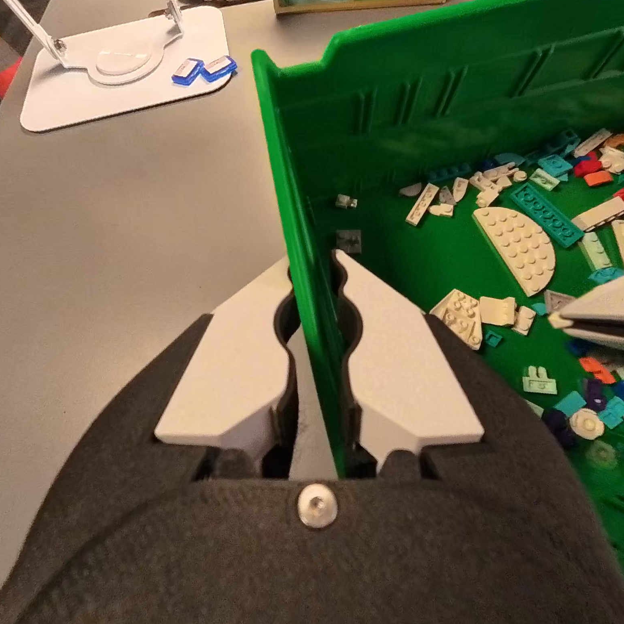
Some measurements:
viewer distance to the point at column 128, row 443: 66 mm
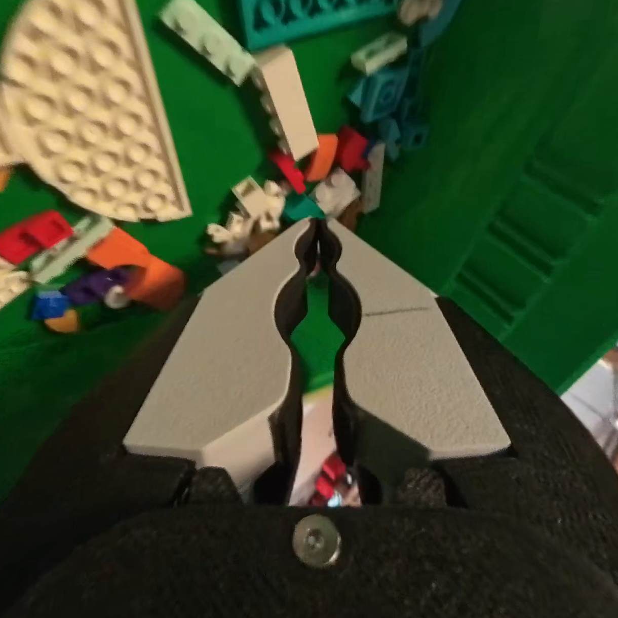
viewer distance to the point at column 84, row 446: 70 mm
